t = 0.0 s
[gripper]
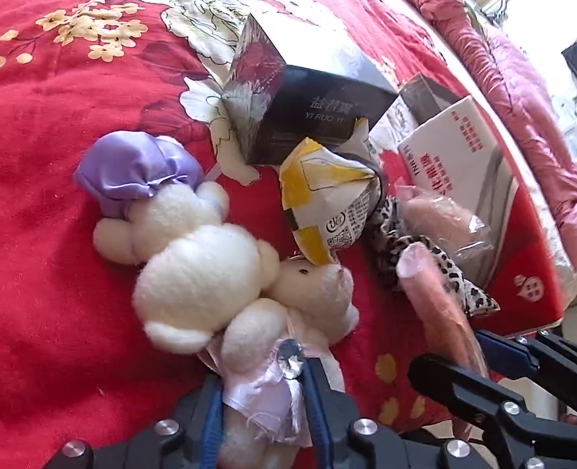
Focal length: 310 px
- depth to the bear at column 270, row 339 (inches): 4
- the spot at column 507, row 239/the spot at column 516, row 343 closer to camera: spot at column 516, row 343
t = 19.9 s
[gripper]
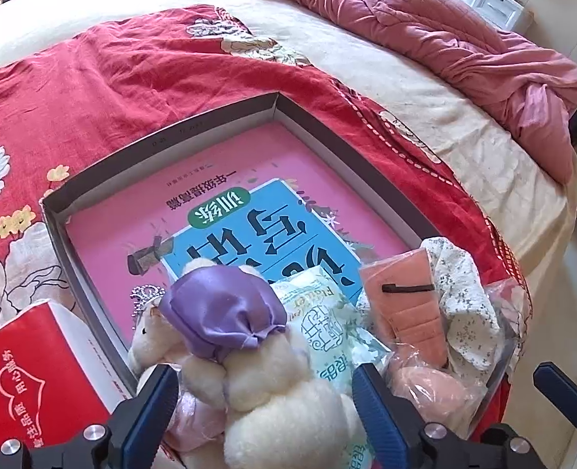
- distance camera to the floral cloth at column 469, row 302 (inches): 6
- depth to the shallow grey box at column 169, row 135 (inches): 9
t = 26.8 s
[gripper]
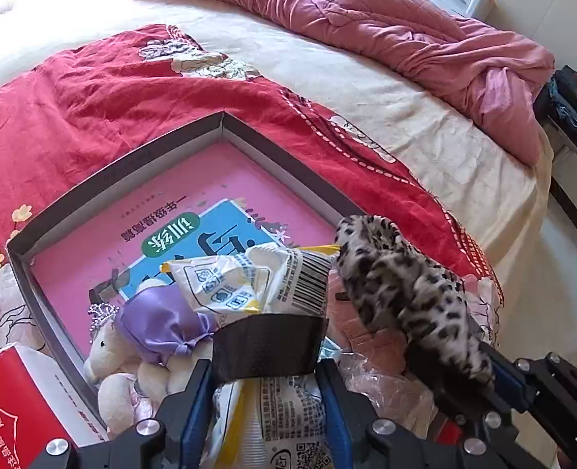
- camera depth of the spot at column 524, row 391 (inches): 4
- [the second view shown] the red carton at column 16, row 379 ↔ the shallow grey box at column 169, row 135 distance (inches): 8
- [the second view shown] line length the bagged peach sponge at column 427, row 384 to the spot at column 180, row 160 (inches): 9
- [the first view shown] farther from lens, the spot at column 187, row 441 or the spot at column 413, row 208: spot at column 413, row 208
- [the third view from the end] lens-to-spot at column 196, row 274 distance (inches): 4
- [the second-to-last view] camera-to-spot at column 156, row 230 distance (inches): 8
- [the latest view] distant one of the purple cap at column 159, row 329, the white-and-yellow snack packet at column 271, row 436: purple cap
